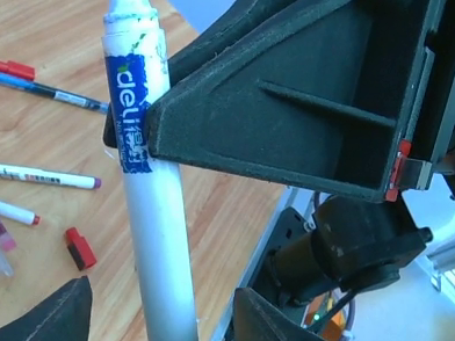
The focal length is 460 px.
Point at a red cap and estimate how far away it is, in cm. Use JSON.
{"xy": [79, 248], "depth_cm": 35.1}
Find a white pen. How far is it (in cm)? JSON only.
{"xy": [134, 40], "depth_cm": 9.9}
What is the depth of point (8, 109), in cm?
38.4
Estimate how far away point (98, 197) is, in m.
0.399
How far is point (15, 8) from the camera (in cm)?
44.2
